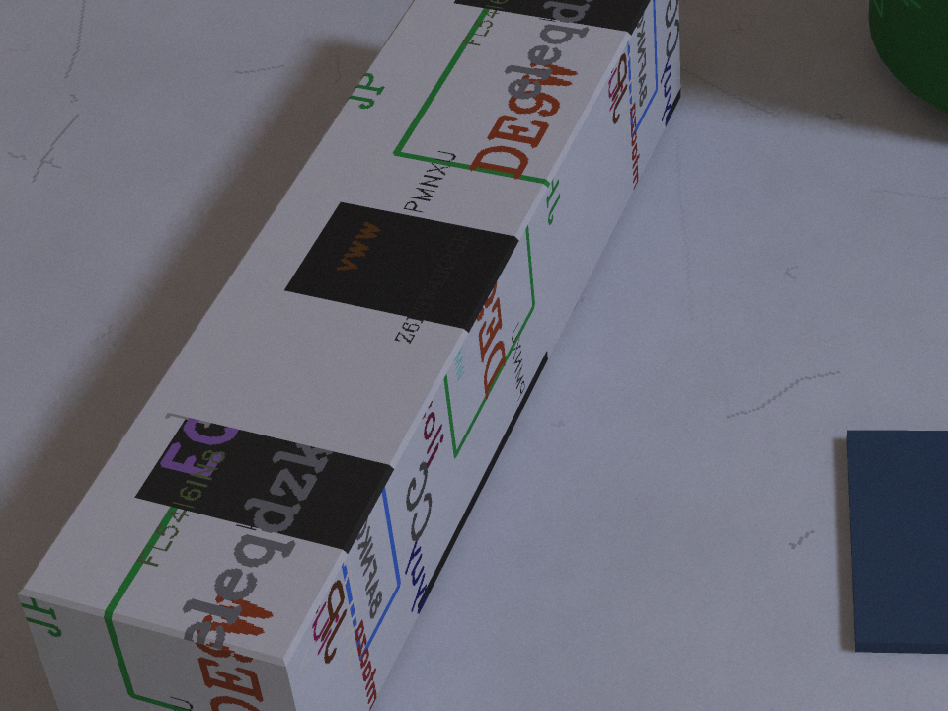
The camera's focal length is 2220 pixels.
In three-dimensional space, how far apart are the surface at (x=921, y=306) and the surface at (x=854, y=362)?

2.1 centimetres

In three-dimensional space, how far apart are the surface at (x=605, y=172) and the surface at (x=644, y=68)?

2.6 centimetres

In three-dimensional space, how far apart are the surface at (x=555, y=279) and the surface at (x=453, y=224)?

3.1 centimetres

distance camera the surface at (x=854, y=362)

42.2 centimetres

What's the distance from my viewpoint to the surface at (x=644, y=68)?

45.1 centimetres

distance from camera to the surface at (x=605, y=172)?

44.0 centimetres

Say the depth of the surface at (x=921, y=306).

43.2 centimetres

